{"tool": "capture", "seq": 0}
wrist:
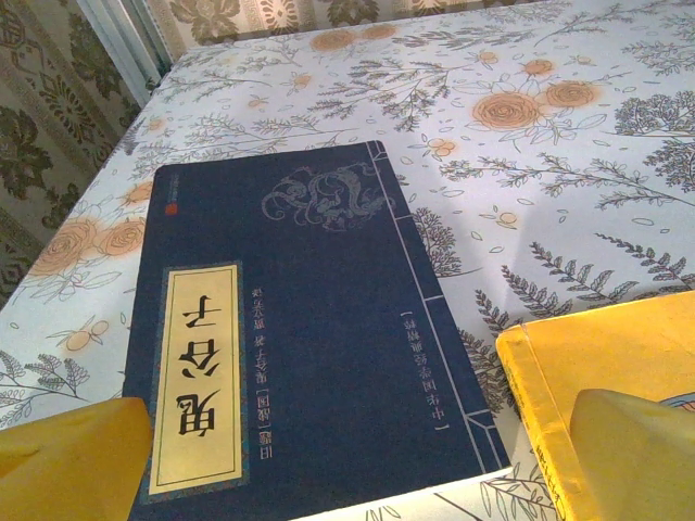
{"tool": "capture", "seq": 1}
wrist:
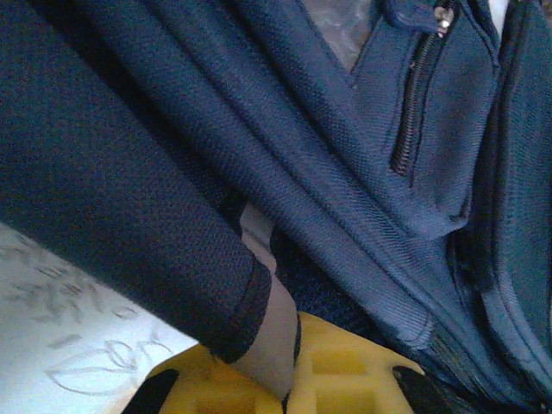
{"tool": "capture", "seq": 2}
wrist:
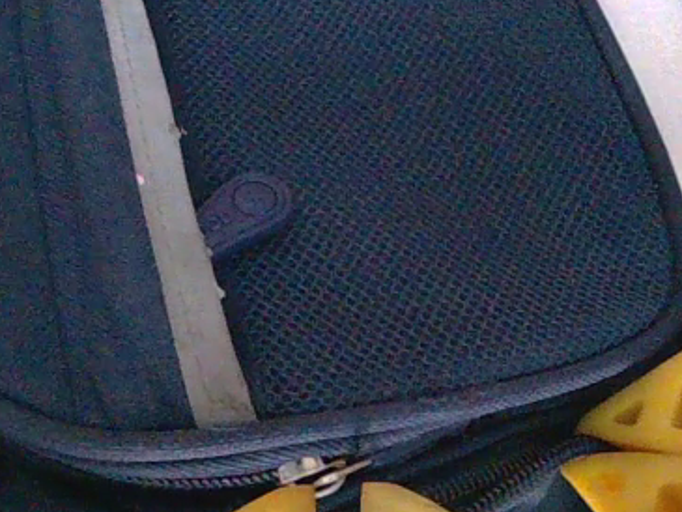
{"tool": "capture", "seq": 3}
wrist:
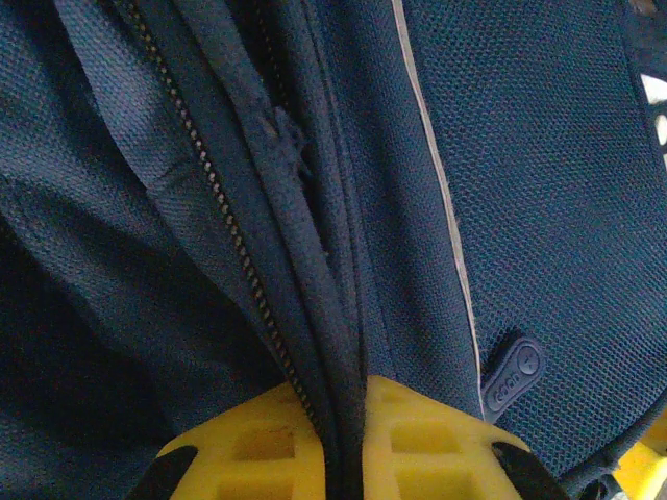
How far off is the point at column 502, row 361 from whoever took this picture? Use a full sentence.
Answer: The point at column 502, row 361 is at a depth of 129 millimetres.
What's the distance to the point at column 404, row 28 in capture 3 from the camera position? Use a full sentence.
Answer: From the lens, the point at column 404, row 28 in capture 3 is about 112 millimetres away.
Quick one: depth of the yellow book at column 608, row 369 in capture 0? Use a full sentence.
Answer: Relative to the camera, the yellow book at column 608, row 369 in capture 0 sits at a depth of 139 millimetres.
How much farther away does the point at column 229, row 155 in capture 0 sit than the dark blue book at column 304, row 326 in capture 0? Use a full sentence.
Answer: Taking the dark blue book at column 304, row 326 in capture 0 as the reference, the point at column 229, row 155 in capture 0 is farther away by 105 millimetres.
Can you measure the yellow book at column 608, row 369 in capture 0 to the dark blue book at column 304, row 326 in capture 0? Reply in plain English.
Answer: Straight-line distance, the yellow book at column 608, row 369 in capture 0 to the dark blue book at column 304, row 326 in capture 0: 111 millimetres.
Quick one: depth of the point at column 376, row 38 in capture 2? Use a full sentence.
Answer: The camera's distance to the point at column 376, row 38 in capture 2 comes out to 159 millimetres.
